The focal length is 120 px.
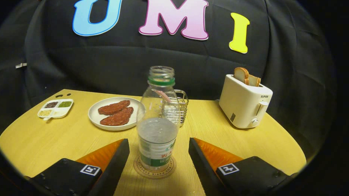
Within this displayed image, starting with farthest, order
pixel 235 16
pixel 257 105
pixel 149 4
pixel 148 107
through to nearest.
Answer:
pixel 235 16
pixel 149 4
pixel 257 105
pixel 148 107

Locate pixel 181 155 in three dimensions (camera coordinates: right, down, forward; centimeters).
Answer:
(2.1, 16.2, 26.7)

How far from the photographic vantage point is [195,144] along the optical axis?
137mm

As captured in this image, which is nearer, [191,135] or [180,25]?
[191,135]

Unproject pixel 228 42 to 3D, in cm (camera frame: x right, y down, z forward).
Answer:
(32.9, -35.9, 59.4)

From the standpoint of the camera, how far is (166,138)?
15.2 centimetres

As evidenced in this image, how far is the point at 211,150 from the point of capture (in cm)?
12.1

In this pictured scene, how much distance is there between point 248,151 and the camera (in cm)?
27.1

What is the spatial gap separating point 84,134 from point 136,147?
0.561ft

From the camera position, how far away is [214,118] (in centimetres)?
46.1

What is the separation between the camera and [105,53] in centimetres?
49.2

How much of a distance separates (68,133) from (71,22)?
65.8cm

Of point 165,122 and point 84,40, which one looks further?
point 84,40

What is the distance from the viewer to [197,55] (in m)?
0.59

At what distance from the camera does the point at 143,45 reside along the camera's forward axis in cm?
51.2

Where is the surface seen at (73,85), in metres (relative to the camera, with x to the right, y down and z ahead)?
(-0.604, -0.082, 0.546)

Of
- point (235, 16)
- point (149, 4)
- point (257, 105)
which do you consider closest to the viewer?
point (257, 105)

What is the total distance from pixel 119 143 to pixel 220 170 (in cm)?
11.8

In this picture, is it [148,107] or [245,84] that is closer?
[148,107]

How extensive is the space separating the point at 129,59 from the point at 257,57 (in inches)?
33.24

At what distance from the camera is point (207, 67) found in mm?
630

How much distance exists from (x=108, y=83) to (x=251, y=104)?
25.36 inches

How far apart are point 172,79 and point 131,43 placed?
0.49 metres
